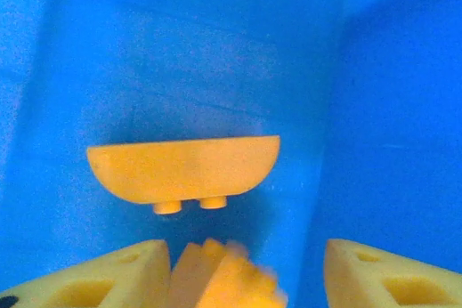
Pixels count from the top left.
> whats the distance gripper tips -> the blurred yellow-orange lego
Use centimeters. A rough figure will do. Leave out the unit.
3
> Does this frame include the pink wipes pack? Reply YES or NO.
NO.
